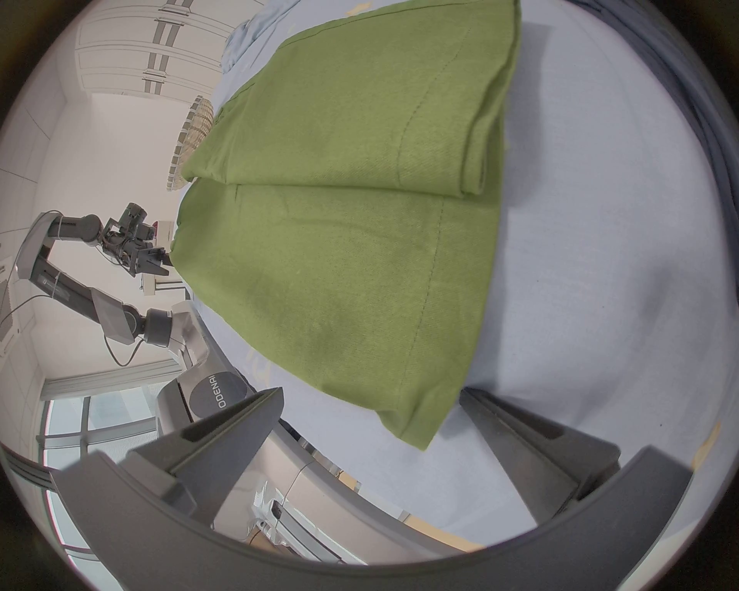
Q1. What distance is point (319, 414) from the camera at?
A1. ~12.0cm

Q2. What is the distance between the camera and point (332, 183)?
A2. ~9.4cm

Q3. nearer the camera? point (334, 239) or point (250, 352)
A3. Point (334, 239)

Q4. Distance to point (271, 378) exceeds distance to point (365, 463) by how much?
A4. ~4.3cm

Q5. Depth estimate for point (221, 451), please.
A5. ~4.3cm

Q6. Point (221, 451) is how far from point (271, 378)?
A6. ~11.1cm

